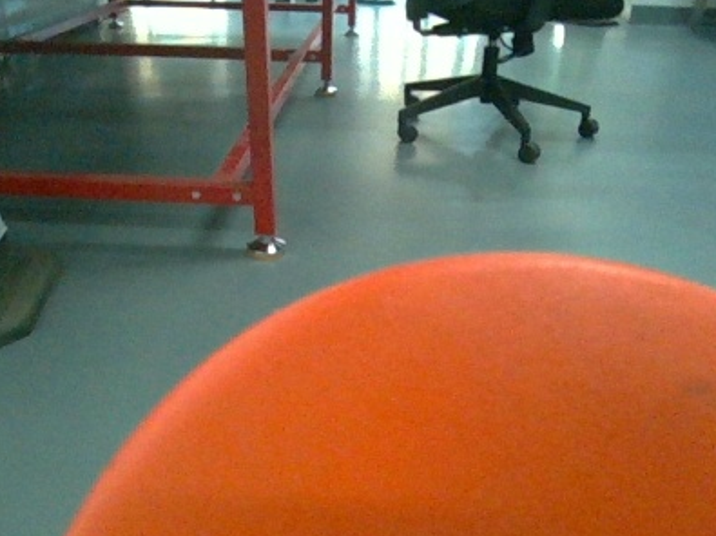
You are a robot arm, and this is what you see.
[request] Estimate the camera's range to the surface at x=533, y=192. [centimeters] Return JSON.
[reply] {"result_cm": 186.9}
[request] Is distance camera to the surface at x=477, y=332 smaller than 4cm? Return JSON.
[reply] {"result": false}
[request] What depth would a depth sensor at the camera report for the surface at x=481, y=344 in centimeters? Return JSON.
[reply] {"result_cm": 9.6}
